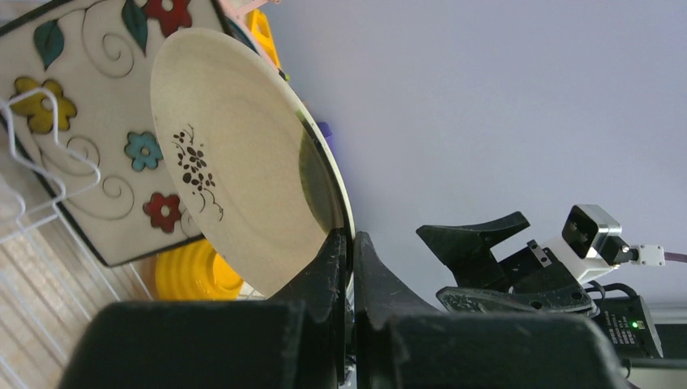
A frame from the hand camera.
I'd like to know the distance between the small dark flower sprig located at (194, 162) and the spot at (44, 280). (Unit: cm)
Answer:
It's about 24.1 cm.
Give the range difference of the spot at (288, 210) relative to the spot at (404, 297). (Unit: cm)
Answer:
It's 9.7 cm farther away.
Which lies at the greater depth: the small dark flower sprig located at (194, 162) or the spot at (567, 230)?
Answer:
The spot at (567, 230), by depth.
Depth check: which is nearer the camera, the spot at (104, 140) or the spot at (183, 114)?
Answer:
The spot at (183, 114) is closer to the camera.
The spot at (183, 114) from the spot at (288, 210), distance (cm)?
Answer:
They're about 7.9 cm apart.
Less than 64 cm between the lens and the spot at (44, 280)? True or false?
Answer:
true
